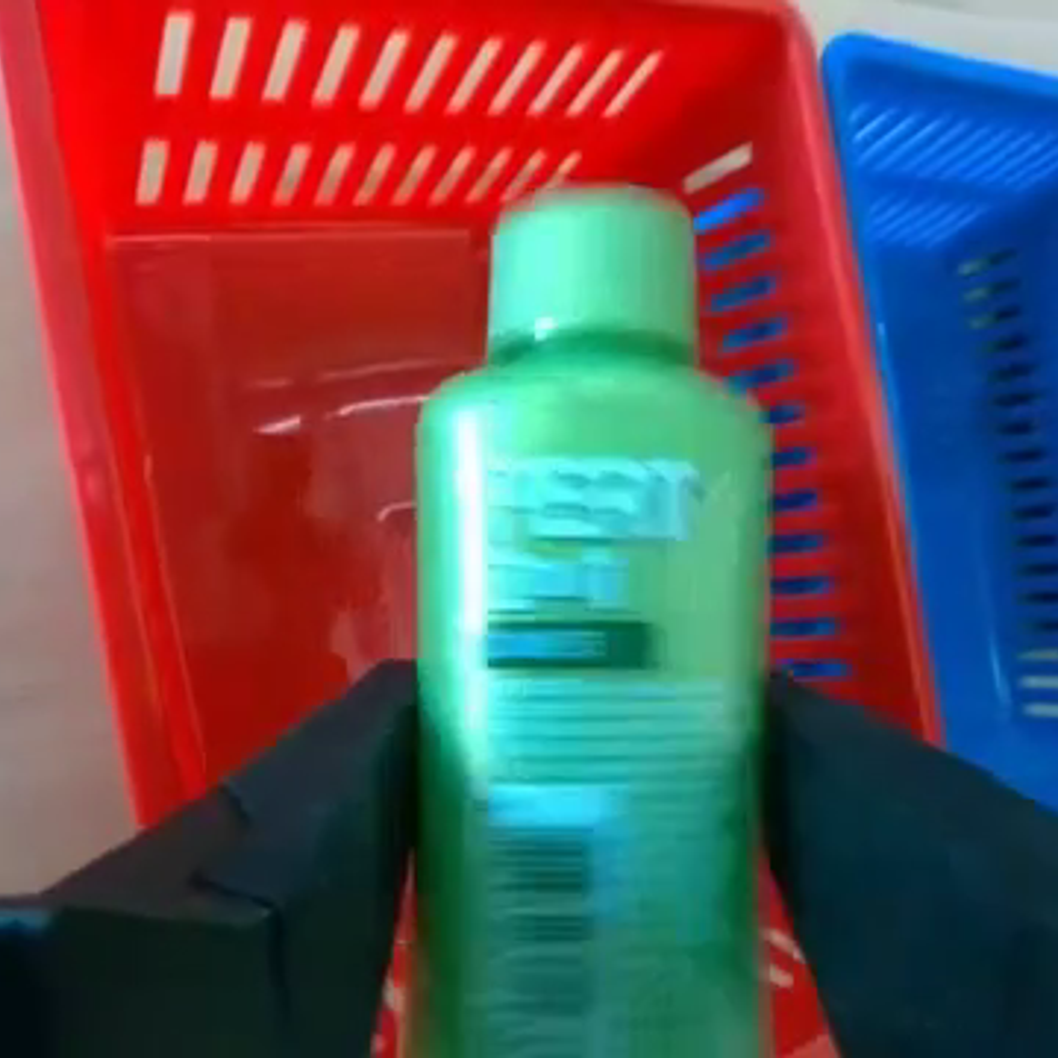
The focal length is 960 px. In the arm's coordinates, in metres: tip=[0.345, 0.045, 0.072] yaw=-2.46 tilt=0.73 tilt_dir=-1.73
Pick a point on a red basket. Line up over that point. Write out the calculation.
Red basket: at (283, 148)
Going straight down, the gripper lands at: (348, 686)
Gap right in the image ≈ -0.021 m
Gap up in the image ≈ 0.082 m
Image right, in the arm's axes = (cos(yaw), sin(yaw)) = (cos(-2.46), sin(-2.46)) = (-0.777, -0.630)
Image up, in the arm's axes = (-sin(yaw), cos(yaw)) = (0.630, -0.777)
Move = gap right * image right + gap up * image up = -0.021 * (-0.777, -0.630) + 0.082 * (0.630, -0.777) = (0.068, -0.050) m
Goal = tip + move = (0.345, 0.045) + (0.068, -0.050) = (0.413, -0.005) m
Distance to move = sqrt(0.068^2 + (-0.050)^2) = 0.084 m
Lined up before moving (within 0.02 m)? 0.084 >= 0.02, so no
